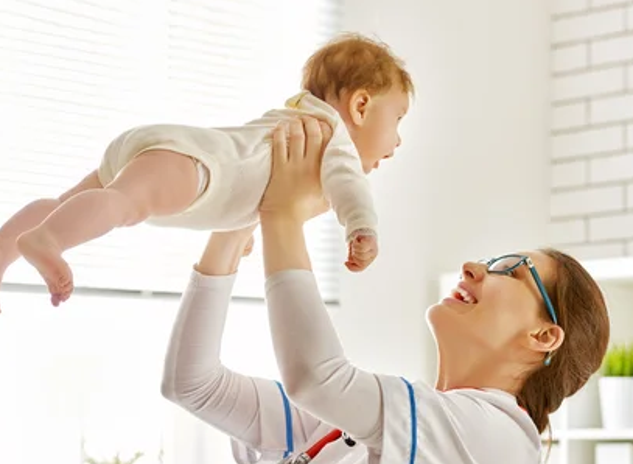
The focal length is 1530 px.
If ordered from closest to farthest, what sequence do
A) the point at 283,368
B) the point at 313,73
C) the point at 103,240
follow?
the point at 283,368 → the point at 313,73 → the point at 103,240

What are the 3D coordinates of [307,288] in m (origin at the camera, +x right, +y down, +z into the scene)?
(-0.01, 0.07, 1.88)

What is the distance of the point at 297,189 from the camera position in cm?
199

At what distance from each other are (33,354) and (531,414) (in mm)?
1785

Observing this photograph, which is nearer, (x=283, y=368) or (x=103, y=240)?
(x=283, y=368)

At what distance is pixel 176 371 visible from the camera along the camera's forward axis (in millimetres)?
2199

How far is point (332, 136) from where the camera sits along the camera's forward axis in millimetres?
2067

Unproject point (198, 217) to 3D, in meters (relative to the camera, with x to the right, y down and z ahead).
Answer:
(-0.15, -0.02, 1.98)

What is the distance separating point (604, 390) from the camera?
3.76 meters

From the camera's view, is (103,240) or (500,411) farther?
(103,240)

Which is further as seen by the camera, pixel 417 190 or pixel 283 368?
pixel 417 190

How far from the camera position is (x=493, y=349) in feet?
7.11

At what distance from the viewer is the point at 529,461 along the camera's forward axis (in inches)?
79.9

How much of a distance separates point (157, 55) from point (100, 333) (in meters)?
0.72

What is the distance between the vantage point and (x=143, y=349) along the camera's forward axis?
385cm

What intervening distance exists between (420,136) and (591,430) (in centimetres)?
91

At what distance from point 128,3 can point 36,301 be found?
739 millimetres

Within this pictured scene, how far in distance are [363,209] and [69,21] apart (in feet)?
5.69

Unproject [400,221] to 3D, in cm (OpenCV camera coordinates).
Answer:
(22, -3, 400)

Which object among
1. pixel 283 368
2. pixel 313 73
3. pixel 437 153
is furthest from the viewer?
pixel 437 153

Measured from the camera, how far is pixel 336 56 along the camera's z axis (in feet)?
7.59

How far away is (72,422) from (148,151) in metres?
1.92

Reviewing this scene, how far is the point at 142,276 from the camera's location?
3.51m
